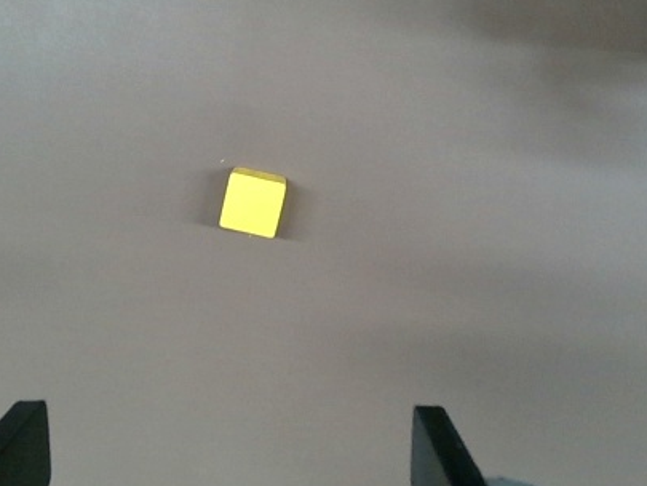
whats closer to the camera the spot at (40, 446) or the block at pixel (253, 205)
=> the spot at (40, 446)
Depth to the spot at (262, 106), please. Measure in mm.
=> 561 mm
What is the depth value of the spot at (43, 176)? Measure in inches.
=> 22.2 in
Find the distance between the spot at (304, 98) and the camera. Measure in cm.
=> 56.2 cm
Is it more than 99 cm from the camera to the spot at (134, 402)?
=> nope
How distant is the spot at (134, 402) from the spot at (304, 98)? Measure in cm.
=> 34.6 cm
